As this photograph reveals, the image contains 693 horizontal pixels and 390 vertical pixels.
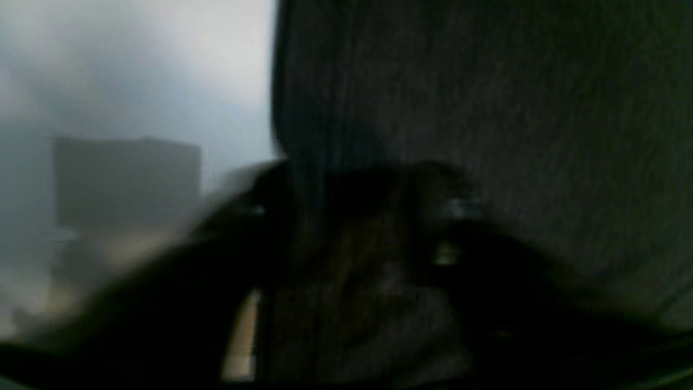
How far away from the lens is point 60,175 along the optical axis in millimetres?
99

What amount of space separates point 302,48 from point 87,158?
0.268 ft

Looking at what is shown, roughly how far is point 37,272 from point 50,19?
0.086m

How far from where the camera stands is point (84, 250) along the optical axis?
0.344 feet

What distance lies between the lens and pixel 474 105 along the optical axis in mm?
110

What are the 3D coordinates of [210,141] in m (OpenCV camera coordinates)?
(-0.050, -0.020, 0.103)

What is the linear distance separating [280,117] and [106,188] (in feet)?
0.216

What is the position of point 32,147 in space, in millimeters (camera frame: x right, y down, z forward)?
(-106, -17, 95)

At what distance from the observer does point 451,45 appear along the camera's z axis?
0.104 meters

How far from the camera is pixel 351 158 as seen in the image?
10.4 centimetres

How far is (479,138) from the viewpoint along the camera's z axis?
11.4 cm

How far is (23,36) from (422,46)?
0.127 meters

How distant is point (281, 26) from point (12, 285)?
134 mm

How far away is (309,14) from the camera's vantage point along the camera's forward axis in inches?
3.78

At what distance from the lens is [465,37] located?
10.4 centimetres

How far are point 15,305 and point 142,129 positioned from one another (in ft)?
0.272

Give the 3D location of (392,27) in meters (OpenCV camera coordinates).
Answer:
(0.014, -0.057, 0.098)

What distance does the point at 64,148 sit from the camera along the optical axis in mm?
97
